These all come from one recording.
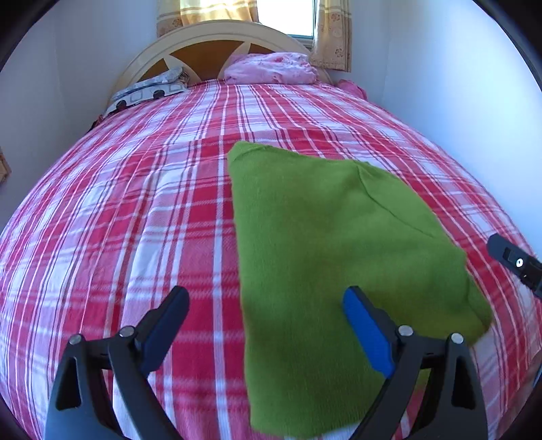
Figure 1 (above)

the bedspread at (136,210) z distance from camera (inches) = 10
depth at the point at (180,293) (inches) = 4
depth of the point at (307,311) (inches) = 5
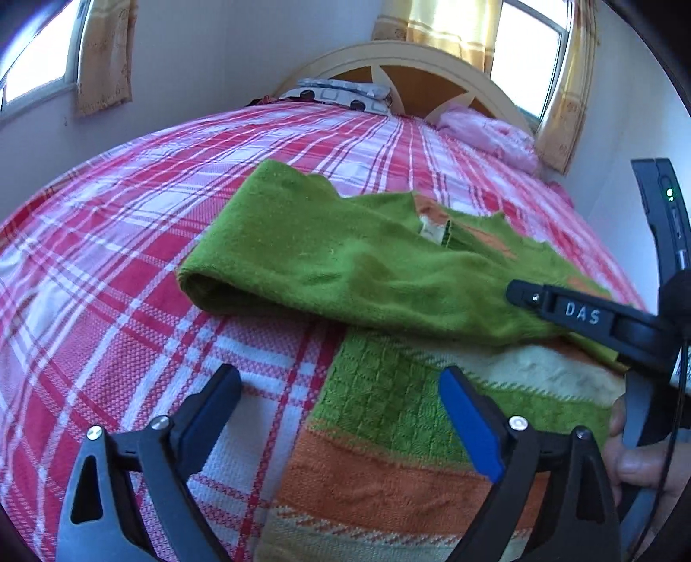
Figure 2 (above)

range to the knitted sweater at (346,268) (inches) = 5
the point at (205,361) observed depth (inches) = 4
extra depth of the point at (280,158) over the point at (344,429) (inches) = 9
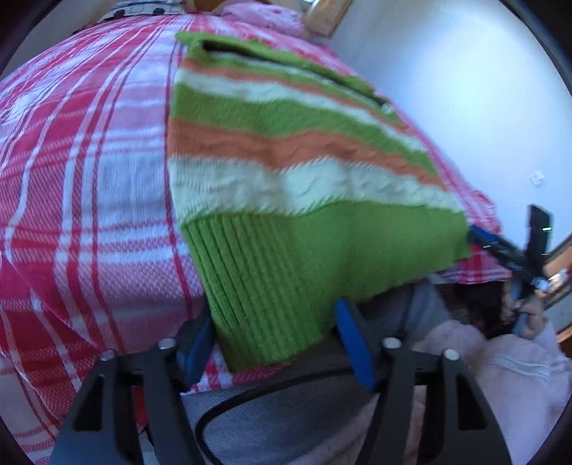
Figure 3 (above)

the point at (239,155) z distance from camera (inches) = 5
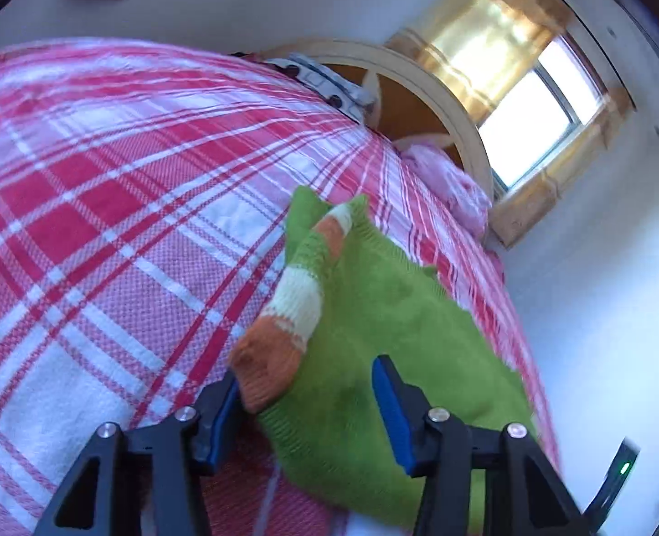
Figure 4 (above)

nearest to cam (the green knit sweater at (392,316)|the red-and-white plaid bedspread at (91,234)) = red-and-white plaid bedspread
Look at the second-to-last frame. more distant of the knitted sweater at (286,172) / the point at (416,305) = point at (416,305)
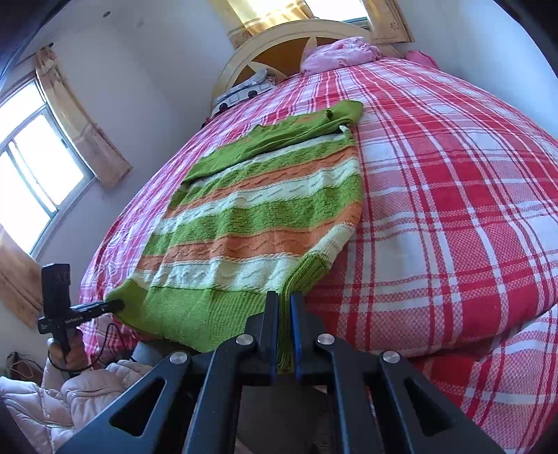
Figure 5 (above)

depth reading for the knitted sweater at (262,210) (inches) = 10
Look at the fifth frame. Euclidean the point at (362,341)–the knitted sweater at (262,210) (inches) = 7
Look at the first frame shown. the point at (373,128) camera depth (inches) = 17
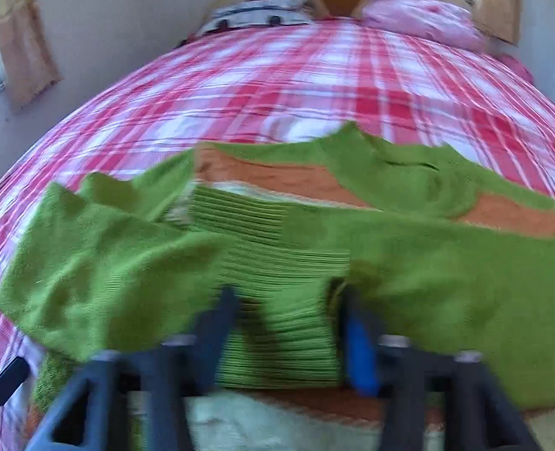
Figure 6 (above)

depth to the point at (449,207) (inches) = 6
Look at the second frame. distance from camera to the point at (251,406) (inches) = 4
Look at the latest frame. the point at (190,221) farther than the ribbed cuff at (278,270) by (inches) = 1
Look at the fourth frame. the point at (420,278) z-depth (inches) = 12
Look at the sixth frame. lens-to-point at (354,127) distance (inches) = 8
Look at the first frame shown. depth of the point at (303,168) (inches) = 9
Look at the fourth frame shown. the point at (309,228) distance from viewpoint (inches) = 7
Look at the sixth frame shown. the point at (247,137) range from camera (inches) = 10
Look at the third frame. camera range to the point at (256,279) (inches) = 4
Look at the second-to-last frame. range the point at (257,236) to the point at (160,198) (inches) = 20
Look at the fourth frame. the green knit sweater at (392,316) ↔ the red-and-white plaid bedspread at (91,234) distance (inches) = 7
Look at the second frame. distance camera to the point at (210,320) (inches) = 5
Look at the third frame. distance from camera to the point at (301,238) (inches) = 5
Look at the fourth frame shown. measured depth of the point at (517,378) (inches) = 13
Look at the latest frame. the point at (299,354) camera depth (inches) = 4
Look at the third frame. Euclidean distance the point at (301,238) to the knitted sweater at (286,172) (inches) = 2
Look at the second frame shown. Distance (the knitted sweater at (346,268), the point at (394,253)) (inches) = 2
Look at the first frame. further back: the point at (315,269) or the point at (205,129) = point at (205,129)
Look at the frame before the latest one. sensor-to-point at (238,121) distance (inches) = 35
